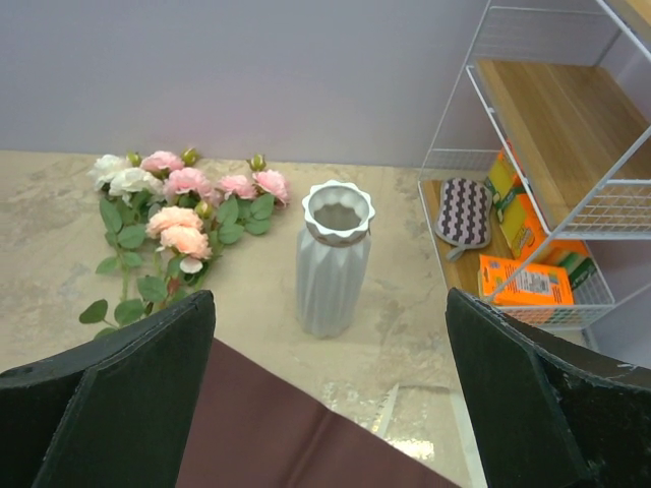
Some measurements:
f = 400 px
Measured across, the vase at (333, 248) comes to 7.3 cm.
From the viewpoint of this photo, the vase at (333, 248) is 39.2 cm away.
